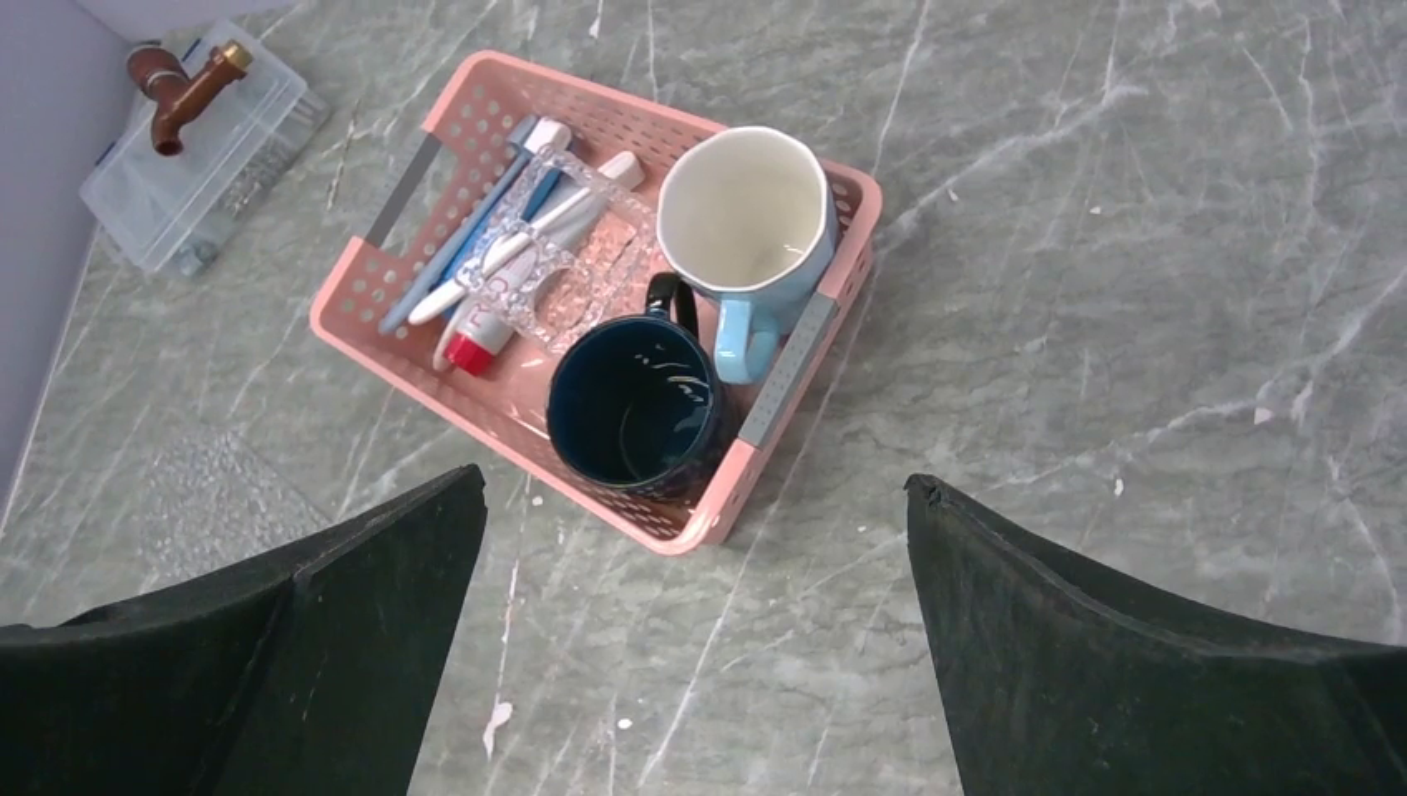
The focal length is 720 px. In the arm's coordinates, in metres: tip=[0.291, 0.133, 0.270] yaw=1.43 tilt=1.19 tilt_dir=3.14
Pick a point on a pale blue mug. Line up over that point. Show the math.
Pale blue mug: at (749, 232)
Going straight down, the gripper lands at: (868, 563)
Offset right in the image ≈ -0.036 m
Offset up in the image ≈ 0.156 m
Image right, in the arm's axes = (cos(yaw), sin(yaw)) = (cos(1.43), sin(1.43)) = (0.140, 0.990)
Image up, in the arm's axes = (-sin(yaw), cos(yaw)) = (-0.990, 0.140)
Move = offset right × image right + offset up × image up = -0.036 × (0.140, 0.990) + 0.156 × (-0.990, 0.140) = (-0.159, -0.014) m
Target = tip + move = (0.291, 0.133) + (-0.159, -0.014) = (0.132, 0.119) m
Length of the move = √((-0.159)² + (-0.014)²) = 0.160 m
Lined up before the move (within 0.02 m)? 0.160 ≥ 0.02, so no
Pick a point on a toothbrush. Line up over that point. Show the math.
Toothbrush: at (623, 166)
Going straight down, the gripper lands at: (868, 563)
Offset right in the image ≈ -0.136 m
Offset up in the image ≈ 0.251 m
Image right, in the arm's axes = (cos(yaw), sin(yaw)) = (cos(1.43), sin(1.43)) = (0.140, 0.990)
Image up, in the arm's axes = (-sin(yaw), cos(yaw)) = (-0.990, 0.140)
Move = offset right × image right + offset up × image up = -0.136 × (0.140, 0.990) + 0.251 × (-0.990, 0.140) = (-0.268, -0.100) m
Target = tip + move = (0.291, 0.133) + (-0.268, -0.100) = (0.023, 0.033) m
Length of the move = √((-0.268)² + (-0.100)²) = 0.286 m
Lined up before the move (within 0.02 m)? 0.286 ≥ 0.02, so no
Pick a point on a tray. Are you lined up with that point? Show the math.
Tray: at (500, 87)
Going straight down, the gripper lands at: (868, 563)
Offset right in the image ≈ -0.210 m
Offset up in the image ≈ 0.308 m
Image right, in the arm's axes = (cos(yaw), sin(yaw)) = (cos(1.43), sin(1.43)) = (0.140, 0.990)
Image up, in the arm's axes = (-sin(yaw), cos(yaw)) = (-0.990, 0.140)
Move = offset right × image right + offset up × image up = -0.210 × (0.140, 0.990) + 0.308 × (-0.990, 0.140) = (-0.334, -0.165) m
Target = tip + move = (0.291, 0.133) + (-0.334, -0.165) = (-0.043, -0.032) m
Length of the move = √((-0.334)² + (-0.165)²) = 0.373 m
Lined up (within 0.02 m)? 0.373 ≥ 0.02, so no
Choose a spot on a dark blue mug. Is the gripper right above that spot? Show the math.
Dark blue mug: at (642, 430)
Going straight down, the gripper lands at: (868, 563)
Offset right in the image ≈ -0.122 m
Offset up in the image ≈ 0.078 m
Image right, in the arm's axes = (cos(yaw), sin(yaw)) = (cos(1.43), sin(1.43)) = (0.140, 0.990)
Image up, in the arm's axes = (-sin(yaw), cos(yaw)) = (-0.990, 0.140)
Move = offset right × image right + offset up × image up = -0.122 × (0.140, 0.990) + 0.078 × (-0.990, 0.140) = (-0.094, -0.110) m
Target = tip + move = (0.291, 0.133) + (-0.094, -0.110) = (0.197, 0.023) m
Length of the move = √((-0.094)² + (-0.110)²) = 0.145 m
Lined up (within 0.02 m)? 0.145 ≥ 0.02, so no
